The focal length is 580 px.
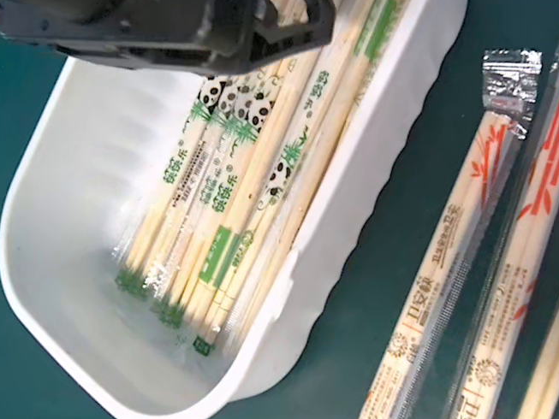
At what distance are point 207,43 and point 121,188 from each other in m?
0.20

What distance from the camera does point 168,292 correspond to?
304 mm

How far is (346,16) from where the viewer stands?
295 mm

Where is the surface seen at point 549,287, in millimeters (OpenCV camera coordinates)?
(104, 28, 221)

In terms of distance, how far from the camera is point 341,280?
26.1cm

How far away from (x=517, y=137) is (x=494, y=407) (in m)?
0.10

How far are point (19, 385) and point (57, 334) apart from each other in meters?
0.12

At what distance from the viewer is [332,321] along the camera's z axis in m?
0.26

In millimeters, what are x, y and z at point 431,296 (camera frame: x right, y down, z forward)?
(63, 34, 240)

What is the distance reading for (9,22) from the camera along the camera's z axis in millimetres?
186

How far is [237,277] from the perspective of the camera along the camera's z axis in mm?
287

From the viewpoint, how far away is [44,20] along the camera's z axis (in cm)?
17.7

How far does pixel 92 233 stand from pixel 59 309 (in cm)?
6.3

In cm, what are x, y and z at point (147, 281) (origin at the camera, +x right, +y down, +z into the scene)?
(-7.2, 3.7, 31.2)

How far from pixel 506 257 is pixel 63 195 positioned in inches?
9.02

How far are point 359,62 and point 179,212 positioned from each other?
0.391ft

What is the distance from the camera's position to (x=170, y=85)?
337 millimetres

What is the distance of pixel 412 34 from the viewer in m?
0.22
